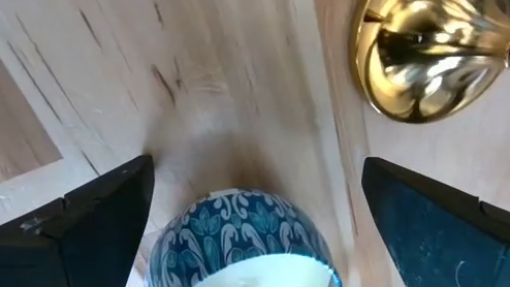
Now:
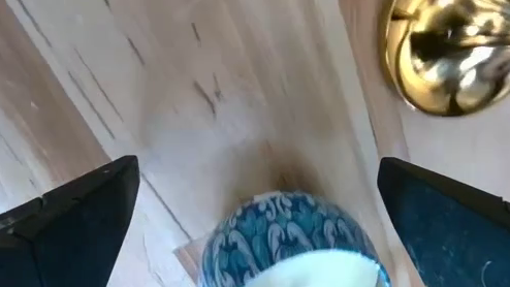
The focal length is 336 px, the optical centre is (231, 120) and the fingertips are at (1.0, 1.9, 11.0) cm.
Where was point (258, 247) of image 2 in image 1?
[209, 247]
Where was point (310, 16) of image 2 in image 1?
[281, 5]
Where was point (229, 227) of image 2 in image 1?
[181, 225]
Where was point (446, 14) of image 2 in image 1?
[418, 19]
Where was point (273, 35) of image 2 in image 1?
[242, 25]
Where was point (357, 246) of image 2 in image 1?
[312, 250]
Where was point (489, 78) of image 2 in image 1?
[452, 88]
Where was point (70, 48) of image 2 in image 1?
[12, 15]
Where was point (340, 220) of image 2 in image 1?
[296, 222]
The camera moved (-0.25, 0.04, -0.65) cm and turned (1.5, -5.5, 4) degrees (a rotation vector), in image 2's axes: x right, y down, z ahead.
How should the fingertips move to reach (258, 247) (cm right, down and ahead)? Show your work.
Match in image 1: (209, 247)
Lens distortion: small
With the camera's turn undone = (209, 247) rotated by (-1.5, 5.5, -4) degrees = (251, 257)
Disparity in y = 257 - 247 = 10 px
Pixels from centre = 257 - 120 = 137 px
Depth = (focal length · move down - pixels from centre · move ahead) / disparity = (336 · 0.04 - 137 · (-0.65)) / 10 = (13.44 - (-89.05)) / 10 = 102.49 / 10 = 10.2 cm
Right of the camera = (x - centre x) · depth / focal length = (258 - 231) · 10.2 / 336 = 0.8 cm
Down from the camera = (y - centre y) · depth / focal length = (247 - 120) · 10.2 / 336 = 3.9 cm
From the fingertips = (right, down, depth) - fingertips = (0.8, 3.9, 10.2) - (1.0, 1.9, 11.0) = (-0.2, 2.0, -0.8) cm
Between the fingers? maybe
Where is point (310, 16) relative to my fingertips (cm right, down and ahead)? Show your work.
Match in image 1: (281, 5)
Lens distortion: small
With the camera's turn undone = (281, 5) rotated by (-1.5, 5.5, -4) degrees = (306, 8)
Disparity in y = 8 - 16 = -8 px, too small to triangulate
Depth by eye ≈ 10.4 cm
Right of the camera = (x - centre x) · depth / focal length = (310 - 231) · 10.4 / 336 = 2.4 cm
Down from the camera = (y - centre y) · depth / focal length = (16 - 120) · 10.4 / 336 = -3.2 cm
From the fingertips = (right, down, depth) - fingertips = (2.4, -3.2, 10.4) - (1.0, 1.9, 11.0) = (1.4, -5.1, -0.6) cm
Between the fingers? no
